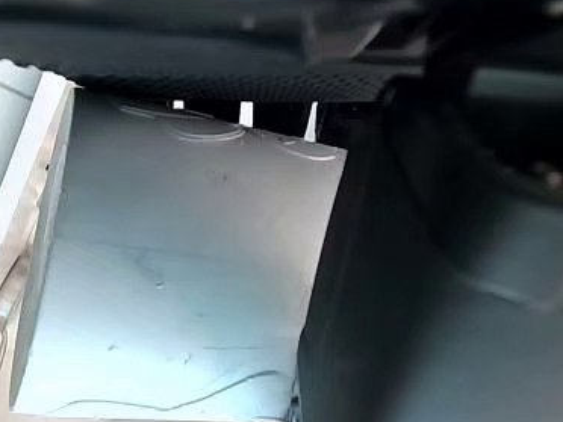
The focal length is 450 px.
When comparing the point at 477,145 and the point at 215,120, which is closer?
the point at 477,145

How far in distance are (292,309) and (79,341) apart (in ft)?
0.137

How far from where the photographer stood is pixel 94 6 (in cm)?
5.0

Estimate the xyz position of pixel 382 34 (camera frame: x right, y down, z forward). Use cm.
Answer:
(1.2, -2.1, 5.6)

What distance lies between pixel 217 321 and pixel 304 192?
32mm

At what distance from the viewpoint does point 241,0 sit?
0.049 m

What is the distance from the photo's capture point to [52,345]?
8.0 cm

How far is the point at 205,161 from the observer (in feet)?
0.295

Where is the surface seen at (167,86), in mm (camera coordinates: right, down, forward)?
(-20, -22, 77)

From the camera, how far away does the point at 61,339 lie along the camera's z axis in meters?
0.081

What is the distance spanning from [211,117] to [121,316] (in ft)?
0.146

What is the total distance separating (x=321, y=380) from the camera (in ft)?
0.235

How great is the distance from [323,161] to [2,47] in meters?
0.063

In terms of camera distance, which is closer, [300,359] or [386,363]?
[386,363]

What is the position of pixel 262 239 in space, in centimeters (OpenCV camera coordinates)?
(-0.4, 0.6, 9.2)

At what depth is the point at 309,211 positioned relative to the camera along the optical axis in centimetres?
9.5

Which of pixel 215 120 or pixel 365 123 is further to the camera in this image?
pixel 215 120

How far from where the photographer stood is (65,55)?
60mm

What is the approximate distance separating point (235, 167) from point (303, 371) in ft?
0.133

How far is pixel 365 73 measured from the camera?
64 millimetres

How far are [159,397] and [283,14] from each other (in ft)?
0.244
